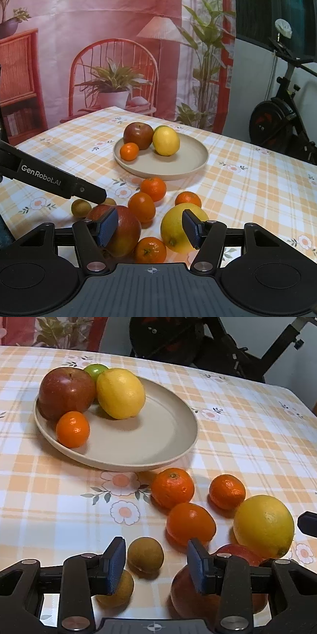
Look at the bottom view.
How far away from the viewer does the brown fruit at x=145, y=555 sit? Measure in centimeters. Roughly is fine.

Approx. 19 cm

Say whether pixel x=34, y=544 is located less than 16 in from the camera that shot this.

Yes

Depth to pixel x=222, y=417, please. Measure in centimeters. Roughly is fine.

Approx. 41 cm

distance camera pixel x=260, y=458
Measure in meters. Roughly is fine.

Approx. 0.36 m

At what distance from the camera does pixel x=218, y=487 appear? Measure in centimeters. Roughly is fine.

Approx. 26 cm

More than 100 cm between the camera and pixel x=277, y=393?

No

